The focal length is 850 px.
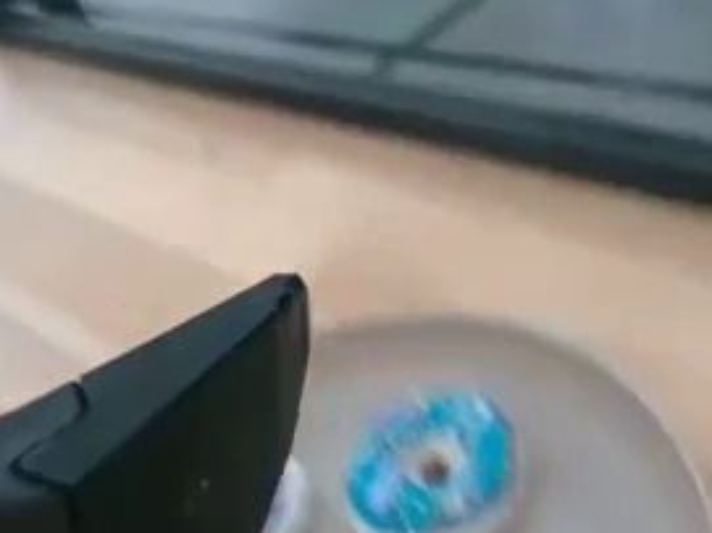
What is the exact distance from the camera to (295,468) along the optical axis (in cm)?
25.8

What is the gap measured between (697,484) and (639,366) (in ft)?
0.19

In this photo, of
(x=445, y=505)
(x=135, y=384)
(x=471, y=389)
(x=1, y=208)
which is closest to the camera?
(x=135, y=384)

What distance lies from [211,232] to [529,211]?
0.477 ft

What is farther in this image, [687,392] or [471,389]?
[471,389]

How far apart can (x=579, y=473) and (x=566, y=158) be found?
148mm

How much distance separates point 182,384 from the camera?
7.8 cm

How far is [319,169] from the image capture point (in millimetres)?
402

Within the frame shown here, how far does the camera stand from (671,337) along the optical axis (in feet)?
0.84

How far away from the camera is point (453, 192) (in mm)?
353

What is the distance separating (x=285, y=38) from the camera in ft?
8.96

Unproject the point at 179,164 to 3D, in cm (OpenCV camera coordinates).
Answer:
(-8.7, -5.3, 45.1)

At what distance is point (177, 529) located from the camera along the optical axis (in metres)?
0.08

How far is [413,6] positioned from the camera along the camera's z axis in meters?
2.62

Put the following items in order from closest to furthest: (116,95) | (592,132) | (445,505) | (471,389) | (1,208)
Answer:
(445,505), (471,389), (592,132), (1,208), (116,95)

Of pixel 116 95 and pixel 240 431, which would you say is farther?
pixel 116 95

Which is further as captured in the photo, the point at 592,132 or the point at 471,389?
the point at 592,132

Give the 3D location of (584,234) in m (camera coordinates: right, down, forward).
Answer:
(0.085, -0.011, 0.306)

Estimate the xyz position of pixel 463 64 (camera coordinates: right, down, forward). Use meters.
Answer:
(0.293, -0.545, 2.241)

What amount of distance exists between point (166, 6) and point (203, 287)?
316.1 cm

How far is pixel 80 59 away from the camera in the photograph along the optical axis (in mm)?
603

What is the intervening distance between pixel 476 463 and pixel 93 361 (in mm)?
179

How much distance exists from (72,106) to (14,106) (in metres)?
0.05
